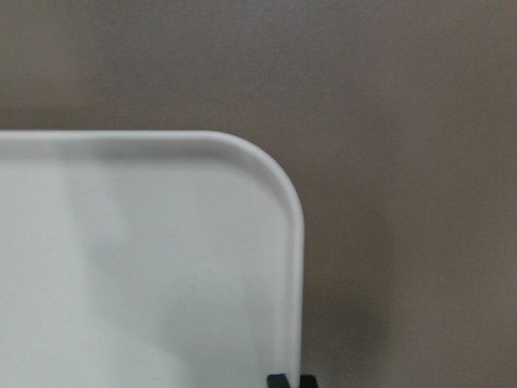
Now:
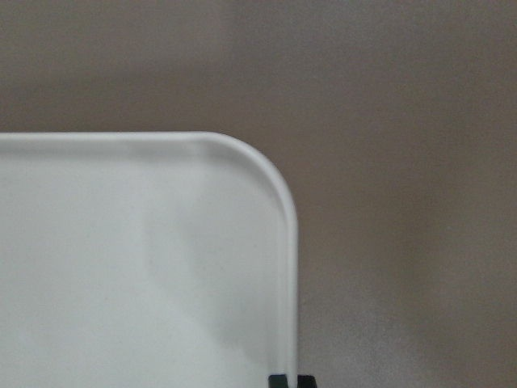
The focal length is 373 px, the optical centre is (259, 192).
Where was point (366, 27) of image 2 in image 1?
[305, 18]
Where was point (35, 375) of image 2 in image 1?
out of view
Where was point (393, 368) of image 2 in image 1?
out of view
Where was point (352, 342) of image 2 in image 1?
out of view
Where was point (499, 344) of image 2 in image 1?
out of view
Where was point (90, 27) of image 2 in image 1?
out of view
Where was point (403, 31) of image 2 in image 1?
[356, 23]
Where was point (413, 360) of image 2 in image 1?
out of view
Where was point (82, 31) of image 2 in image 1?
out of view
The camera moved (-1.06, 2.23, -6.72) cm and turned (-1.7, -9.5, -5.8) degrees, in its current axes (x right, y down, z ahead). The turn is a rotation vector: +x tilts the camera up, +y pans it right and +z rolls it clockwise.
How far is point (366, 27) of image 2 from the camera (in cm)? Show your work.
Match in image 1: (305, 18)
Lens distortion: small
Without the rotation = (305, 18) rotated by (1.7, 9.5, 5.8) degrees = (390, 6)
Parallax in x = 390 - 366 = 24 px
Pixels from centre = 390 - 259 = 131 px
Depth = (focal length · move right - pixels from centre · move ahead) / parallax = (373 · (-1.06) - 131 · (-6.72)) / 24 = (-395.38 - (-880.32)) / 24 = 484.94 / 24 = 20.2 cm
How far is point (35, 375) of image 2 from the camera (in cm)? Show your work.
Match in image 1: out of view, so can't triangulate
Depth ≈ 21.3 cm
